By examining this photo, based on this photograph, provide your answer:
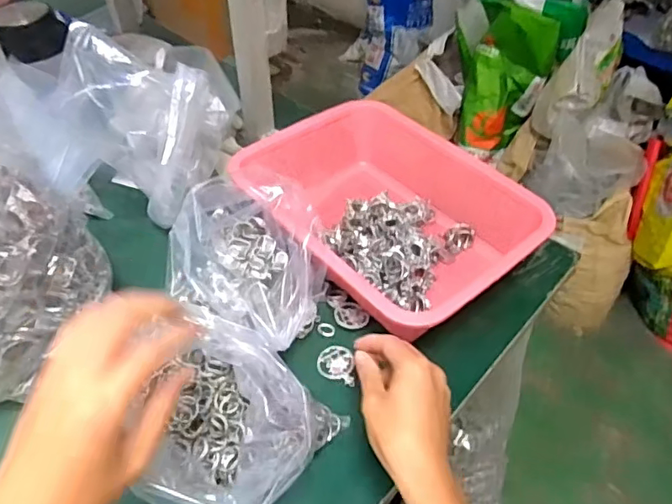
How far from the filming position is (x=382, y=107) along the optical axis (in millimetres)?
672

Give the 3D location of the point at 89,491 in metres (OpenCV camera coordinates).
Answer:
(-0.122, 0.119, 0.284)

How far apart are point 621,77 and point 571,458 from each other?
0.943m

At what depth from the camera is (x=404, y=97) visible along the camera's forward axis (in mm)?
1539

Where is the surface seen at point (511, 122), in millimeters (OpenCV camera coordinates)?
(479, -353, 1475)

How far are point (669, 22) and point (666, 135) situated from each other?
0.273 meters

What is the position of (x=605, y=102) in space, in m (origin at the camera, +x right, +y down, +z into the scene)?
(0.719, -0.400, 1.437)

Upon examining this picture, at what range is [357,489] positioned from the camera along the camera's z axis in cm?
45.1

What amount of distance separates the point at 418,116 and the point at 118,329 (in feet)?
4.504

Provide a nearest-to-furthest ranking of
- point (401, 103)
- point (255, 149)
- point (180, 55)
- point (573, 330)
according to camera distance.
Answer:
1. point (255, 149)
2. point (180, 55)
3. point (573, 330)
4. point (401, 103)

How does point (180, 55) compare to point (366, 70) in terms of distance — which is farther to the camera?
point (366, 70)

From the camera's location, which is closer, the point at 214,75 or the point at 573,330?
the point at 214,75

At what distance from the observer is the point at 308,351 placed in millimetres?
535

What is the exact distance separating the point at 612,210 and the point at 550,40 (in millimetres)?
441

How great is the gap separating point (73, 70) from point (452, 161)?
1.401ft

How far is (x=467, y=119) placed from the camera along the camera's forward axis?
149.8 centimetres

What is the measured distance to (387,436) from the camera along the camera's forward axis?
1.244 feet

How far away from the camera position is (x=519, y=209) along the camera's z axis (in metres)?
0.573

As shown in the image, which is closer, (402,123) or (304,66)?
(402,123)

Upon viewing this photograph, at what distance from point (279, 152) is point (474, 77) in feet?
3.189

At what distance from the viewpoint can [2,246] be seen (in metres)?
0.418

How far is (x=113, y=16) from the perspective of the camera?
34.22 inches

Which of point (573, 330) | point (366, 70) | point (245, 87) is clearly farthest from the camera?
point (366, 70)
